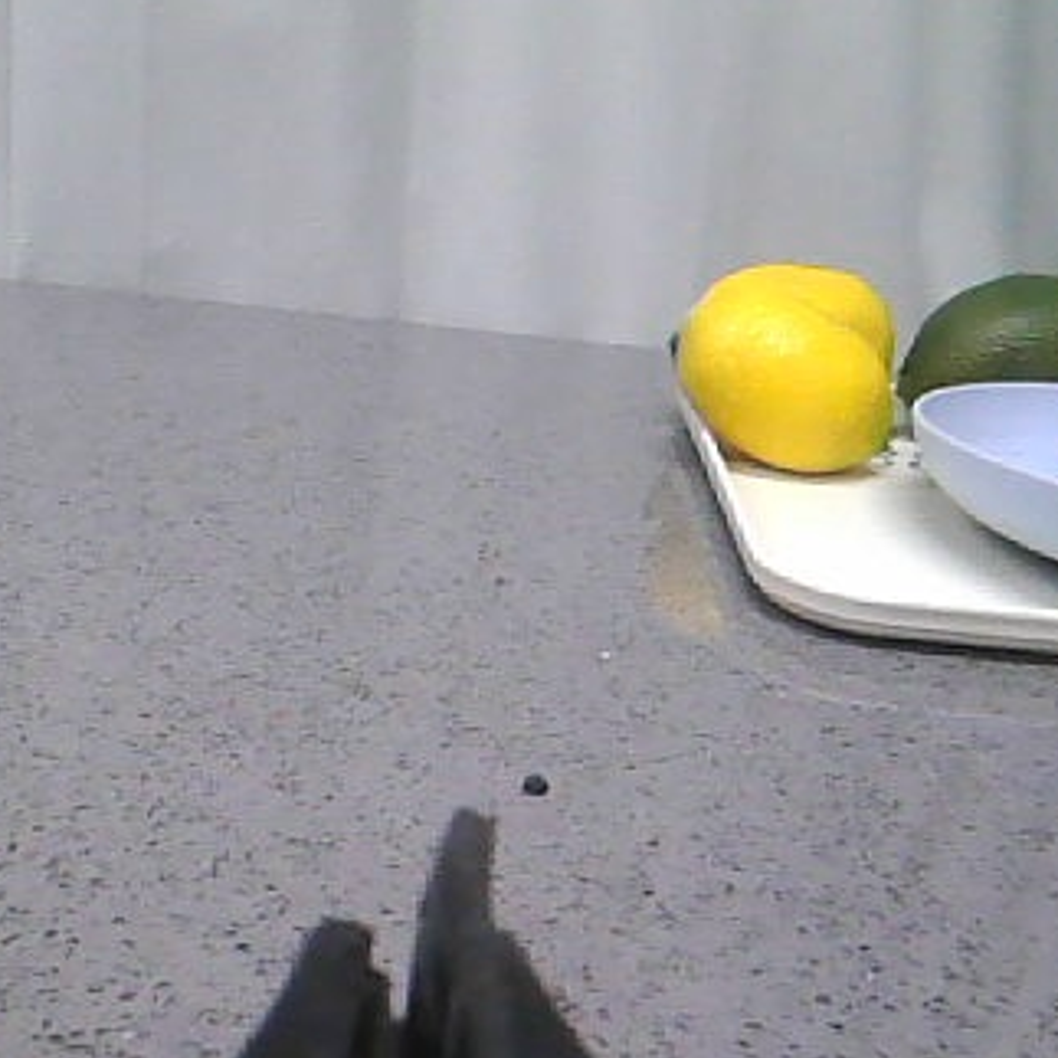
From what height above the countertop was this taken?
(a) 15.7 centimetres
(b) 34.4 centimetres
(a) 15.7 centimetres
